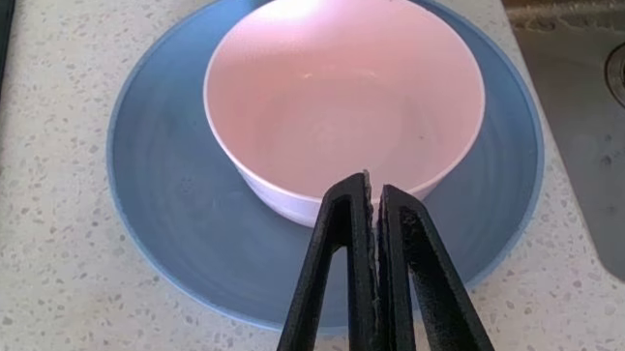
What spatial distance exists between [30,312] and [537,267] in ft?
0.73

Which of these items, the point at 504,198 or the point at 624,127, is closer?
the point at 504,198

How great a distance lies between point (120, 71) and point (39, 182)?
74 millimetres

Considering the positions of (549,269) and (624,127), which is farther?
(624,127)

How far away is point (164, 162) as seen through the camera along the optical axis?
0.903ft

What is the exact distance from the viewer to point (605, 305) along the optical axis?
0.902 ft

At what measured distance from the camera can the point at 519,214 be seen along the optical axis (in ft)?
0.83

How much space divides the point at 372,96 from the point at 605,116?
372 millimetres

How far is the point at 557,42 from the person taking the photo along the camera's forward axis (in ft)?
2.08

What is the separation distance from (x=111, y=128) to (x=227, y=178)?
2.12 inches

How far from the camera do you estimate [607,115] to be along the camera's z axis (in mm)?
590

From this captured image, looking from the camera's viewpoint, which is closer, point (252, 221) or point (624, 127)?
point (252, 221)

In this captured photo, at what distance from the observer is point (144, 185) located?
0.869ft

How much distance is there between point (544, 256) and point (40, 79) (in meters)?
0.26

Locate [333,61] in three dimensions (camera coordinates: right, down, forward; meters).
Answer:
(0.010, -0.055, 0.310)

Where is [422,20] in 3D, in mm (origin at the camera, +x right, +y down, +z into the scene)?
(49, -69, 286)

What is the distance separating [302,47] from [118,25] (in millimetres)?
106

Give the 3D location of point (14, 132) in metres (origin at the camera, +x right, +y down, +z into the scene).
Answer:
(-0.142, -0.020, 0.299)

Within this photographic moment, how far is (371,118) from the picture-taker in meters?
0.30

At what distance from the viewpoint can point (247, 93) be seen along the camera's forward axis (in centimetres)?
29.0

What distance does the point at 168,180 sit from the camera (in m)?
0.27
